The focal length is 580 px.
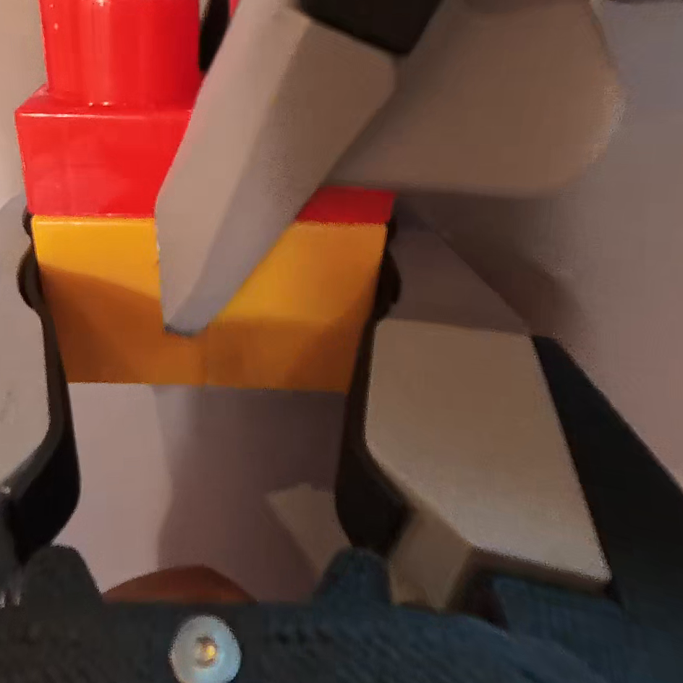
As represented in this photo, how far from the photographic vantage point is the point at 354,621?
5.8 centimetres

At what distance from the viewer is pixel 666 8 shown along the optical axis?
0.489 feet

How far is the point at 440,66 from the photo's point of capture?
7.9 cm

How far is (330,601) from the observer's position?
6.2 cm

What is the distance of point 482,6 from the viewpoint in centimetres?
7.5

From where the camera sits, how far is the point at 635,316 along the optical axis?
0.14 metres

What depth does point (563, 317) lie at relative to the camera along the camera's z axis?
148mm

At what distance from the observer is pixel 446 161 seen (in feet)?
0.29

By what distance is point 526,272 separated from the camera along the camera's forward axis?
15.1cm
